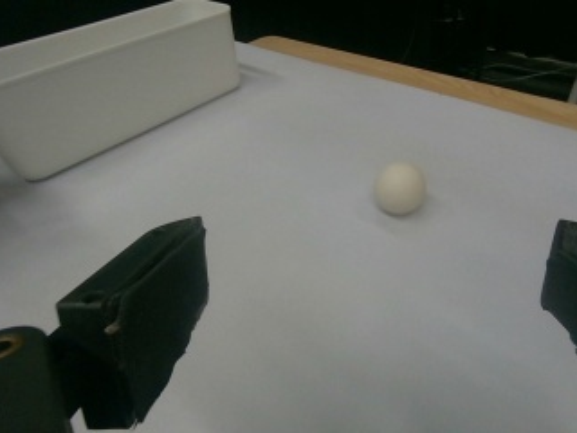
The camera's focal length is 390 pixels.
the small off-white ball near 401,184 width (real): 3.6 cm
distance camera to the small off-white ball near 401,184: 28.5 cm
